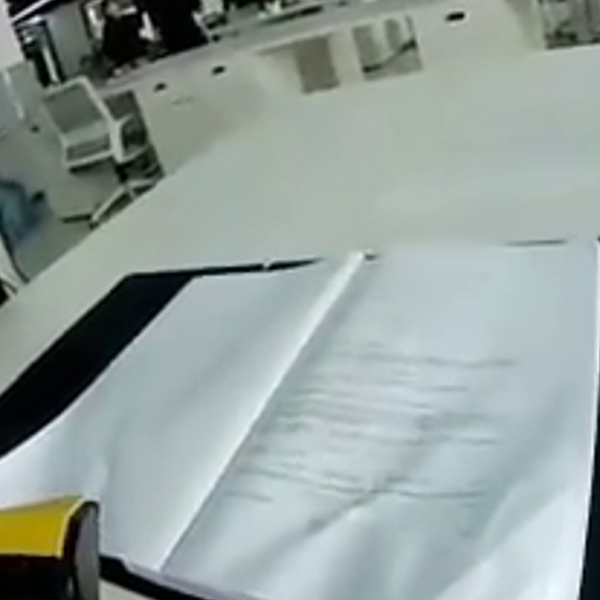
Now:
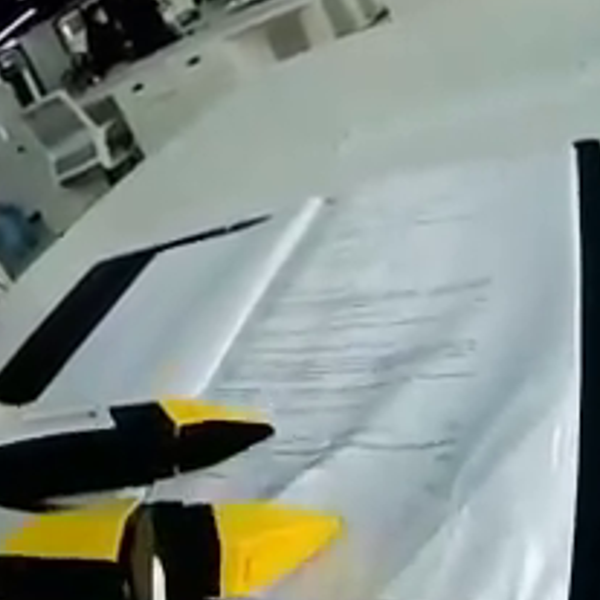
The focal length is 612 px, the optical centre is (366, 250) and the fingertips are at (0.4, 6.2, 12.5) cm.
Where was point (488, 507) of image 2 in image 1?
[511, 552]
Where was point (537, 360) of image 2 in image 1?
[557, 436]
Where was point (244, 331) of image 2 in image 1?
[293, 371]
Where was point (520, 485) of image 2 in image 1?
[539, 537]
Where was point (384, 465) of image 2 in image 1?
[420, 510]
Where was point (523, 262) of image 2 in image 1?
[548, 348]
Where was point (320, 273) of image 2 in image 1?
[363, 328]
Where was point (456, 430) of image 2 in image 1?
[484, 487]
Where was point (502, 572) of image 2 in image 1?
out of view
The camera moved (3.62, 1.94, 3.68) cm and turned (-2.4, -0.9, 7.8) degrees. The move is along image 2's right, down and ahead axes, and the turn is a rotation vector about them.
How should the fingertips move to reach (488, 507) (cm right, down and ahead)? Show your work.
Same point in image 1: (511, 552)
Lens distortion: too large to triangulate
Depth ≈ 17.9 cm
Right of the camera ≈ 3.9 cm
Down from the camera ≈ 8.1 cm
Offset = (right, down, depth) - fingertips = (3.9, 8.1, 17.9) - (0.4, 6.2, 12.5) = (3.5, 1.9, 5.4) cm
Between the fingers? no
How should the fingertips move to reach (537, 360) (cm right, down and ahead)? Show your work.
Same point in image 1: (557, 436)
Lens distortion: too large to triangulate
Depth ≈ 22.4 cm
Right of the camera ≈ 6.5 cm
Down from the camera ≈ 4.2 cm
Offset = (right, down, depth) - fingertips = (6.5, 4.2, 22.4) - (0.4, 6.2, 12.5) = (6.1, -2.0, 9.9) cm
Between the fingers? no
